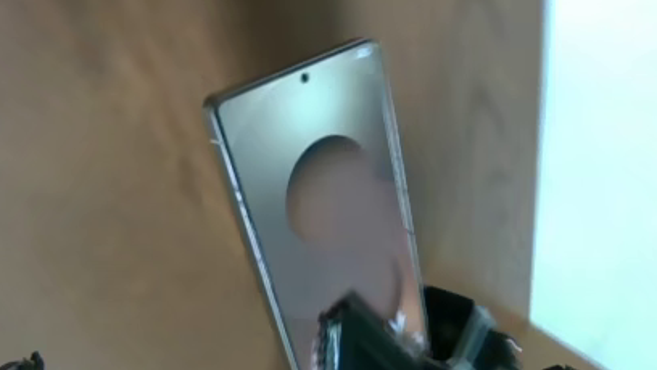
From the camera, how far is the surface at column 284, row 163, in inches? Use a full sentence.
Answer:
The z-distance from the camera to the surface at column 284, row 163 is 7.3in.
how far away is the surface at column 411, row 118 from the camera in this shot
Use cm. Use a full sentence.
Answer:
In this image, the depth of the surface at column 411, row 118 is roughly 41.0cm.
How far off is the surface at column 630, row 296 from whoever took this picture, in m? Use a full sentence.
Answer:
The camera is separated from the surface at column 630, row 296 by 0.725m.
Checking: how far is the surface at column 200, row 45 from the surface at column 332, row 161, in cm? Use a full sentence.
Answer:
The segment joining the surface at column 200, row 45 and the surface at column 332, row 161 has a length of 10.1cm.
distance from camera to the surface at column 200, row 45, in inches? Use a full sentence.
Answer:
Along the camera's viewing axis, the surface at column 200, row 45 is 9.9in out.
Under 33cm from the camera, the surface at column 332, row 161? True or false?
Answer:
true
